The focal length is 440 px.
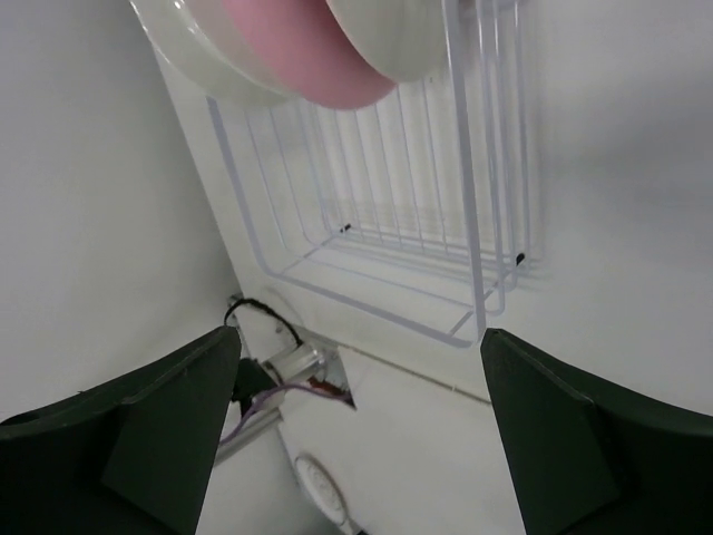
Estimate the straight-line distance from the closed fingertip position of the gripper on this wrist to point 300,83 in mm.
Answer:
154

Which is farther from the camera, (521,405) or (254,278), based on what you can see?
(254,278)

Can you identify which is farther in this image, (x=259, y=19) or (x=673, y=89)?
(x=673, y=89)

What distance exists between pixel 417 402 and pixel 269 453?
2.547 ft

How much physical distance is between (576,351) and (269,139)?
455 millimetres

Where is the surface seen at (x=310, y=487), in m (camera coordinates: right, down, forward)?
(-0.141, 0.559, 1.135)

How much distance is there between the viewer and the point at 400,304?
53.0 cm

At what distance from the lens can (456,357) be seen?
0.494m

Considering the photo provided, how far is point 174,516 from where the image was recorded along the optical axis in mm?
99

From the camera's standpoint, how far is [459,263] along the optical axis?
0.431 metres

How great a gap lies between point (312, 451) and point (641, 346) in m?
0.855

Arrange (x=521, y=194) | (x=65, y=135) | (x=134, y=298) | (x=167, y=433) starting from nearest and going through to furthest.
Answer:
(x=167, y=433), (x=521, y=194), (x=65, y=135), (x=134, y=298)

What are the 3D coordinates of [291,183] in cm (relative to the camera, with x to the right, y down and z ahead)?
(-10.0, -12.2, 59.9)

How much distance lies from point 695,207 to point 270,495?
50.04 inches

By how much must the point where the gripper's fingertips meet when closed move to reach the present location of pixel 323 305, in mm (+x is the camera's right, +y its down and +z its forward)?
(-60, 30, 532)

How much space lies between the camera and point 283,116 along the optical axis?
0.549 meters

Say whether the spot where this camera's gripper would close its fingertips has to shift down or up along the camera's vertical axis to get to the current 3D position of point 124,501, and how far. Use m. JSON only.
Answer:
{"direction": "down", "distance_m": 0.020}

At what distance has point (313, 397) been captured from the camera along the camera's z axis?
2.851 feet

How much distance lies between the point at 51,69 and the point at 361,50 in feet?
2.657

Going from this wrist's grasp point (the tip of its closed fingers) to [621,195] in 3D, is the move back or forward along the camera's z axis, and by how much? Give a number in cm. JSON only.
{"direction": "forward", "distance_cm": 14.6}

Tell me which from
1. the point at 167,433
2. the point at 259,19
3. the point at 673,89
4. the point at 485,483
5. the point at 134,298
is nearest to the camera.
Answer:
the point at 167,433

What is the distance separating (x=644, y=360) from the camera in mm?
329

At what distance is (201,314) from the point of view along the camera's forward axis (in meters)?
1.008

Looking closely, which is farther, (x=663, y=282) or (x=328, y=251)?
(x=328, y=251)

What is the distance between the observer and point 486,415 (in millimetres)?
490

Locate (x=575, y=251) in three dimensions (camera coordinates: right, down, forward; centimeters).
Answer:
(16.3, -1.7, 33.6)

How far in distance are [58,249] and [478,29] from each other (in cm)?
83.2
